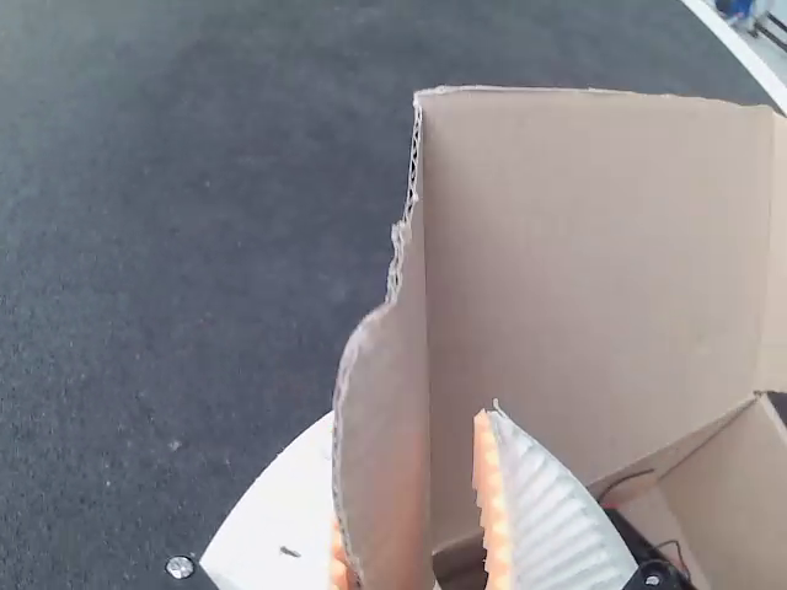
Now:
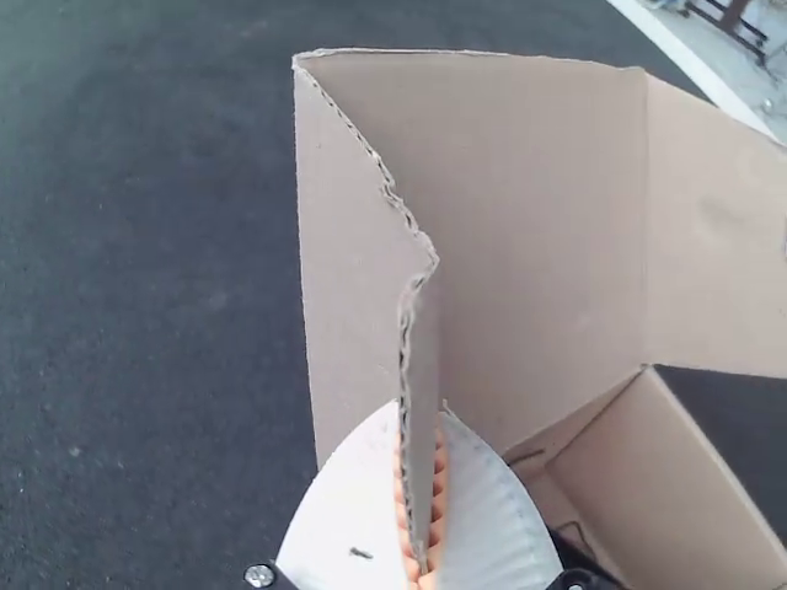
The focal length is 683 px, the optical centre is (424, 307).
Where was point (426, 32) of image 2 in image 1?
[538, 35]
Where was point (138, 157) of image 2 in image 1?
[248, 136]
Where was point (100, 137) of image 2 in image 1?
[206, 111]
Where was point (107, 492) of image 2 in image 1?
[209, 489]
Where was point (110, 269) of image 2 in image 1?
[218, 251]
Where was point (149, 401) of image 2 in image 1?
[260, 394]
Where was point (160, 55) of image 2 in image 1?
[268, 33]
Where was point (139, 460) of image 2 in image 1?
[247, 457]
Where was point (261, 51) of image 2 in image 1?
[374, 38]
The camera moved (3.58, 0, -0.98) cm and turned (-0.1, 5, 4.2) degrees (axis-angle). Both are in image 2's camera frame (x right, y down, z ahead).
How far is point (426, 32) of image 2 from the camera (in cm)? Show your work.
In image 1: (538, 35)
Lens distortion: too large to triangulate
Estimated depth ≈ 61.7 cm
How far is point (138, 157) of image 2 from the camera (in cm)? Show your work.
In image 1: (248, 136)
Lens distortion: too large to triangulate
Estimated depth ≈ 40.1 cm
